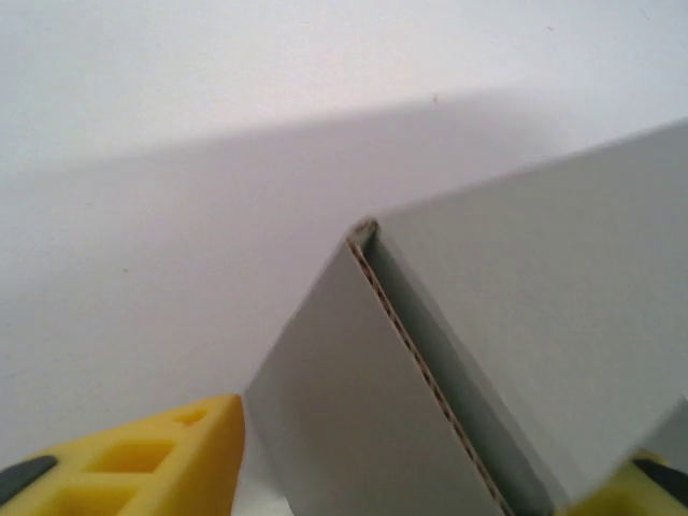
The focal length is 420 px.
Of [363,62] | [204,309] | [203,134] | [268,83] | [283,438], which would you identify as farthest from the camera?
[363,62]

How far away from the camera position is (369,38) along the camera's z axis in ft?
0.746

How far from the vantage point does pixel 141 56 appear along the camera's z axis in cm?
17.0

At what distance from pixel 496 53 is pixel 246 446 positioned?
269 mm

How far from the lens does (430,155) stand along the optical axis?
0.212m

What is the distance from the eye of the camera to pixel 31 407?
116 mm

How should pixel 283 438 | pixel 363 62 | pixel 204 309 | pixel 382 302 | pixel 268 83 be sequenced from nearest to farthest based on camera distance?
pixel 382 302, pixel 283 438, pixel 204 309, pixel 268 83, pixel 363 62

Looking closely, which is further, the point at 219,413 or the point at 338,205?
the point at 338,205

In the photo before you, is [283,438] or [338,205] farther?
[338,205]

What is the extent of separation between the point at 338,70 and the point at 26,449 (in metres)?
0.193

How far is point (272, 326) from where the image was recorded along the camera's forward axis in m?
0.150

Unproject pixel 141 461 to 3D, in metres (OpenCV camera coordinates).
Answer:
(-0.035, 0.035, 0.073)

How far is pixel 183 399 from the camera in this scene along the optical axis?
0.428ft

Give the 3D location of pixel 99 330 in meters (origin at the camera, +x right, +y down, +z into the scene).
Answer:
(-0.074, 0.022, 0.129)

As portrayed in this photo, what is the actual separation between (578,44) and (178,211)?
0.327 meters

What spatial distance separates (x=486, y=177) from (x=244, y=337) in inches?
5.96

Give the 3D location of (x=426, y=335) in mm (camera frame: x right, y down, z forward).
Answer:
(13, 12, 65)

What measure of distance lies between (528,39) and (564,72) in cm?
3.5

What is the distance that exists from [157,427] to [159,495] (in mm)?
22

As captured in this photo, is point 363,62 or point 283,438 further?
point 363,62

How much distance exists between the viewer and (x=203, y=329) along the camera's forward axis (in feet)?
0.460

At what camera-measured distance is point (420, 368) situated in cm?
6.5

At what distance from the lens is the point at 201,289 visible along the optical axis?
0.475 ft
